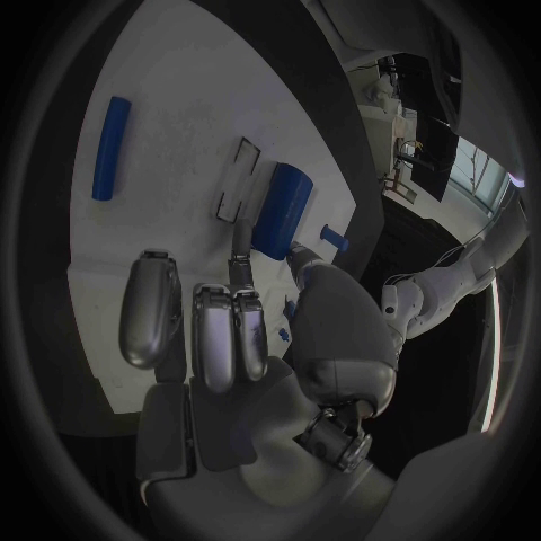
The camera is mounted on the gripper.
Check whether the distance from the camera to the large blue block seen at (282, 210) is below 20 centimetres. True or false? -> True
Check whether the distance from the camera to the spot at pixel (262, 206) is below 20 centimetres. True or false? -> True
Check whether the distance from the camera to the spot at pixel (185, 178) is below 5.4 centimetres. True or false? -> False
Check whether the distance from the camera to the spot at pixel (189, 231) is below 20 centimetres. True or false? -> True
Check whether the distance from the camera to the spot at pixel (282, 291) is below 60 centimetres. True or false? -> True
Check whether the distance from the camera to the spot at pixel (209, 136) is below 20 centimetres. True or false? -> True
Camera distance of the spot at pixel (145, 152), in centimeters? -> 7.0
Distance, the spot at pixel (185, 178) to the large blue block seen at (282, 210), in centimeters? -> 7.8
